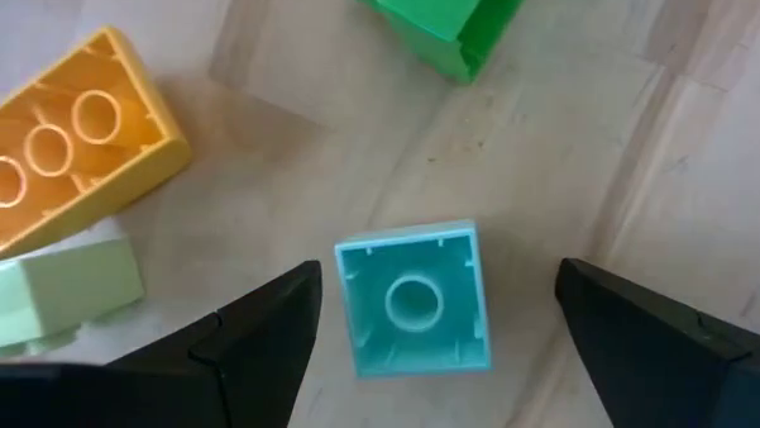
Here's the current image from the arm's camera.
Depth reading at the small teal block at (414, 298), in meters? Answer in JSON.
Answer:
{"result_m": 0.095}
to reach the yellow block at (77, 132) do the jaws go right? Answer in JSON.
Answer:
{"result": false}
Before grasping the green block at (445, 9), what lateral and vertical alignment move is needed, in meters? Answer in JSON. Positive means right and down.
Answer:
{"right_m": -0.003, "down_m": -0.063}
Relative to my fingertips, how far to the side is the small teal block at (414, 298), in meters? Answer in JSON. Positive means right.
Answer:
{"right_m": -0.009}
